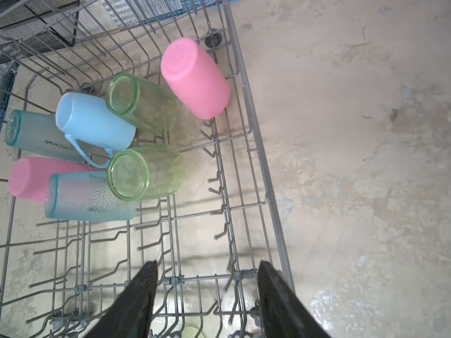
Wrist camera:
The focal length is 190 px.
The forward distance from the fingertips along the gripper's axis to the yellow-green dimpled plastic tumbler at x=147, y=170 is 15.0 cm.
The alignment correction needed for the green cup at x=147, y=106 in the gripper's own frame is 8.8 cm left and 3.4 cm up.
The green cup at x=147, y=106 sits 25.4 cm from the gripper's fingertips.
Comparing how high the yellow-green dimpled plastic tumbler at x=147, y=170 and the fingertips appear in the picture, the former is higher.
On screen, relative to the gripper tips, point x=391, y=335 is lower.
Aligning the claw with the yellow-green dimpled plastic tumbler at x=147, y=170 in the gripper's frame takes 7.2 cm left and 2.4 cm down.
